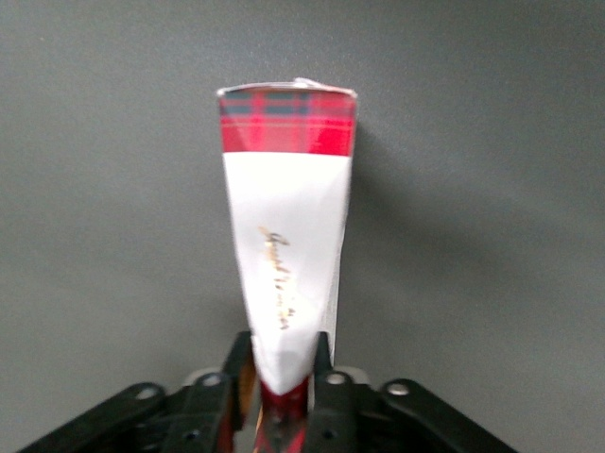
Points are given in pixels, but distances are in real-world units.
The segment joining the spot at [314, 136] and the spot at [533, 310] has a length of 7.5 inches.
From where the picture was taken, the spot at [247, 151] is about 4.1 inches away.
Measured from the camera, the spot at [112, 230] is 9.3 inches away.
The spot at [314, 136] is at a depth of 4.0 inches.
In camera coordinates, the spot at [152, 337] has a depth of 9.9 inches.
